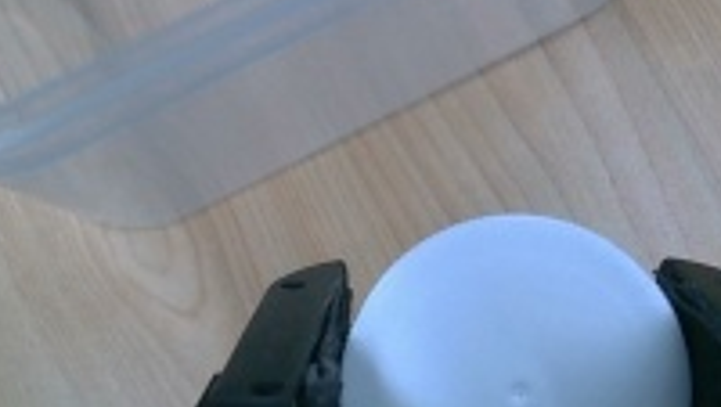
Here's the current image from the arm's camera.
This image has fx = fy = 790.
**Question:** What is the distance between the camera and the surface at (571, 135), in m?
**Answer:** 0.212 metres

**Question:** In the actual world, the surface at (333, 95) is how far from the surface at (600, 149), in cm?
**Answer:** 8.3 centimetres

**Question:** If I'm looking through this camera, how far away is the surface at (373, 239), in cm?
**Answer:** 20.7 centimetres

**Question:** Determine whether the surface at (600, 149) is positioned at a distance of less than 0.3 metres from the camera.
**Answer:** yes

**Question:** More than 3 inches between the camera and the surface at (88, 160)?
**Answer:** yes

